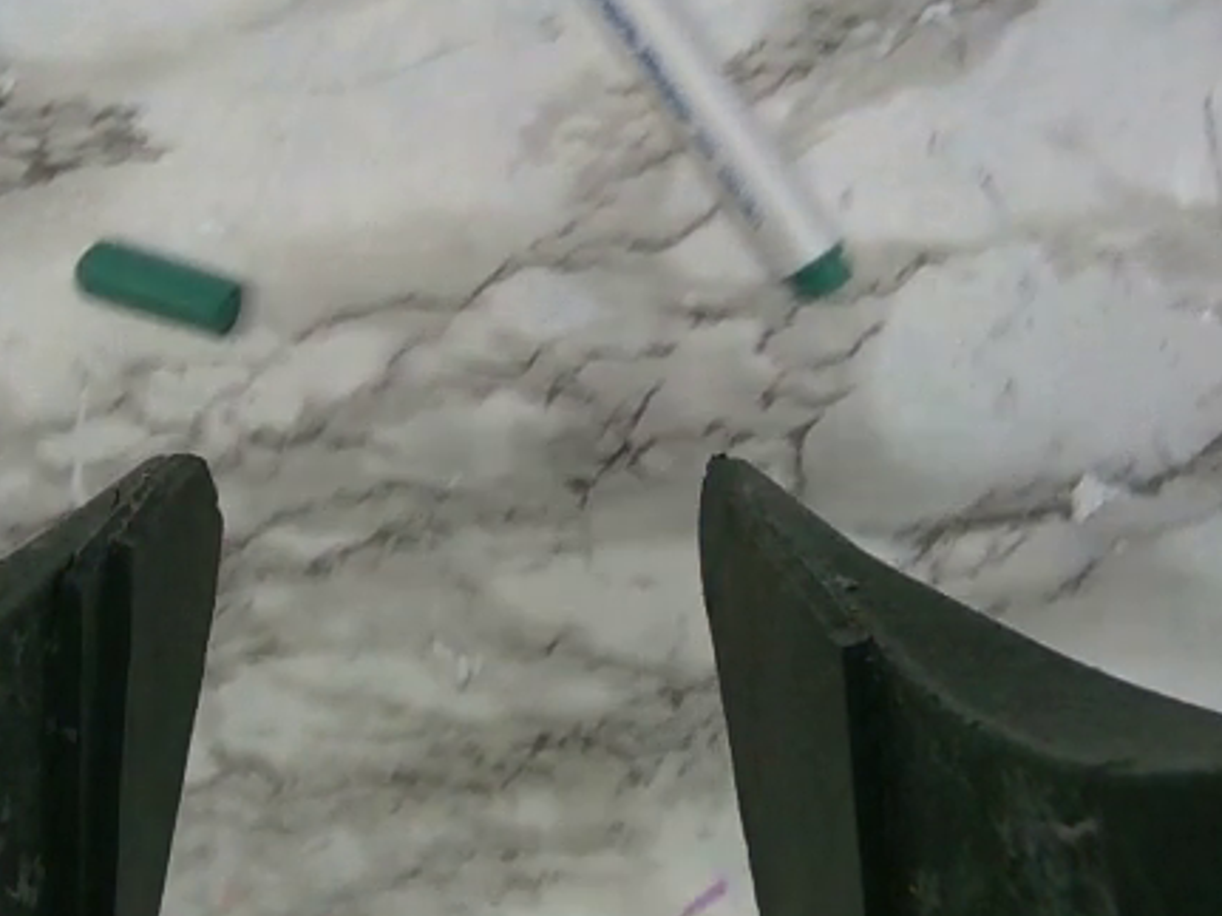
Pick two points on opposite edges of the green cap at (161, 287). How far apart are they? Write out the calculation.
Physical size ≈ 3.3 cm
Opposite edges: (77, 262), (240, 311)
Apparent size = √((240 − 77)² + (311 − 262)²) = 170 px
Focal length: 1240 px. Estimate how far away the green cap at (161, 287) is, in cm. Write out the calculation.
Depth = focal length × physical size / apparent size = 1240 × 3.3 / 170 = 24.1 cm
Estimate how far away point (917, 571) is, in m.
0.23
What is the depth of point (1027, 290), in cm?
22.2
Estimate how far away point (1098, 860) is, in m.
0.05
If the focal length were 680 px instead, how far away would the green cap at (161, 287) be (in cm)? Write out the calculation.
Depth = focal length × physical size / apparent size = 680 × 3.3 / 170 = 13.2 cm
